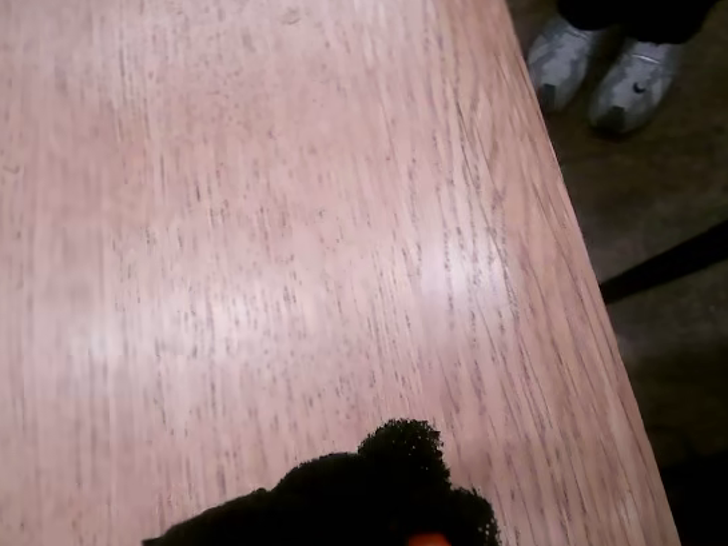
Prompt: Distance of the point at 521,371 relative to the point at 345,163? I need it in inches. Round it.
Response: Looks like 3 in.

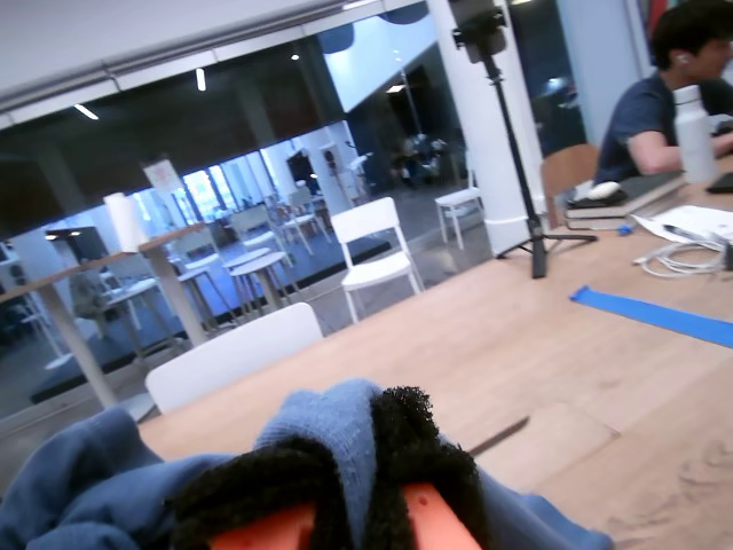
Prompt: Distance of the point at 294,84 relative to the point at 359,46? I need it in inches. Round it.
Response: Looks like 24 in.

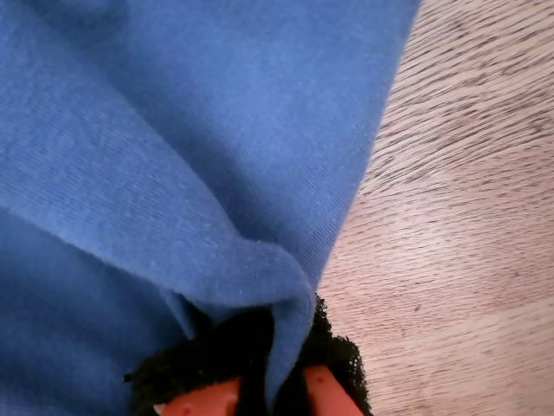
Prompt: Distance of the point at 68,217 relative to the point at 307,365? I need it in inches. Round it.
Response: Looks like 3 in.

